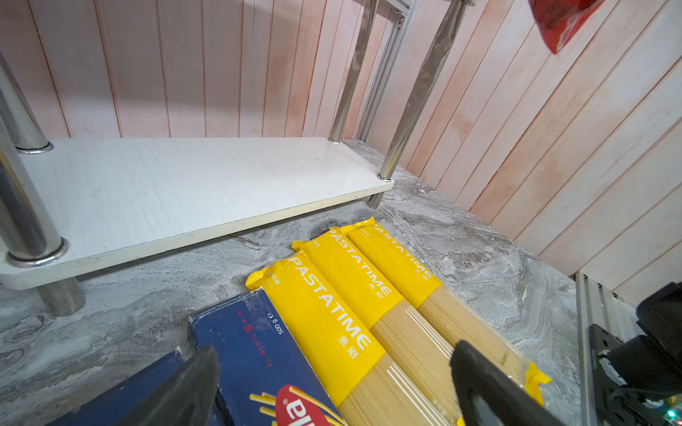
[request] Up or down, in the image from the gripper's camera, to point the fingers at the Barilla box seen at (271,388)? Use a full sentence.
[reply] Per the wrist feed, pointing the jaws at the Barilla box seen at (271,388) needs a move down.
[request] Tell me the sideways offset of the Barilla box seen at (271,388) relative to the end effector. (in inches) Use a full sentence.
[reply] Seen from the wrist camera, the Barilla box seen at (271,388) is offset from the fingertips by 1.9 inches to the left.
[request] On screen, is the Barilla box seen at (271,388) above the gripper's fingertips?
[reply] No.
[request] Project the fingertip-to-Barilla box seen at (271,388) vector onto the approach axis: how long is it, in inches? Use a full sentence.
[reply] Looking down the gripper's axis, the fingertips are behind the Barilla box seen at (271,388) by 1.7 inches.
